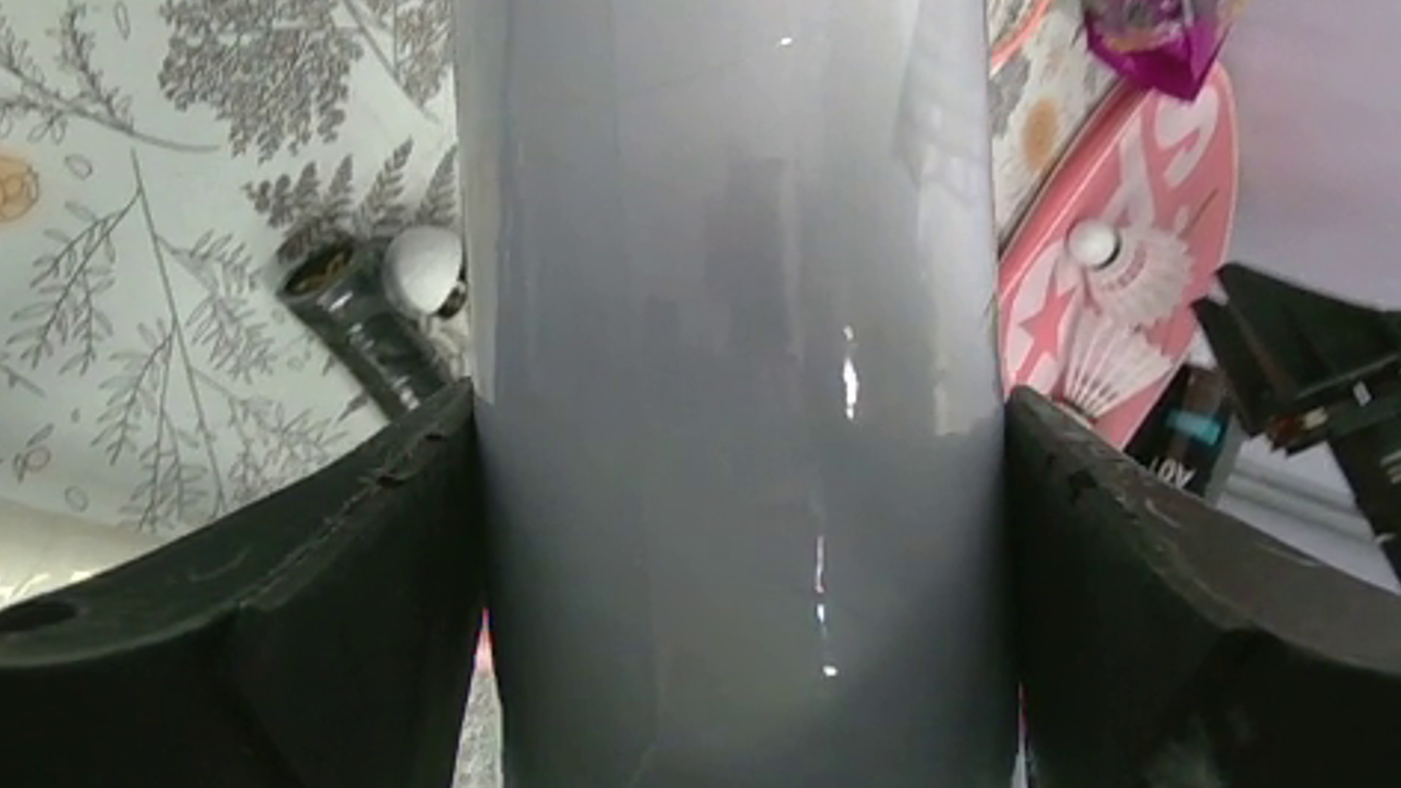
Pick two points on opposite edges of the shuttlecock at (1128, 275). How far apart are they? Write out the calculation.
Actual span ≈ 5.8 cm
Edge pixels: (1125, 323), (1132, 226)
Span in the image = √((1132 − 1125)² + (323 − 226)²) = 97 px
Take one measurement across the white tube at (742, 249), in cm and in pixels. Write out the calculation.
Actual span ≈ 5.6 cm
Edge pixels: (471, 266), (994, 235)
Span in the image = √((994 − 471)² + (266 − 235)²) = 524 px
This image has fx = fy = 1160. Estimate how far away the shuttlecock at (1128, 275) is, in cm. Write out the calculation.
Distance from the camera = focal length × actual span / span in the image = 1160 × 5.8 / 97 = 69.4 cm
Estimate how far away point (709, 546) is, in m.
0.111
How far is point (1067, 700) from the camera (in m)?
0.110
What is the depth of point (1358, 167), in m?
0.782
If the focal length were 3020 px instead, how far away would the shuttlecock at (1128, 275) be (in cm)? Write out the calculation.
Distance from the camera = focal length × actual span / span in the image = 3020 × 5.8 / 97 = 180.6 cm
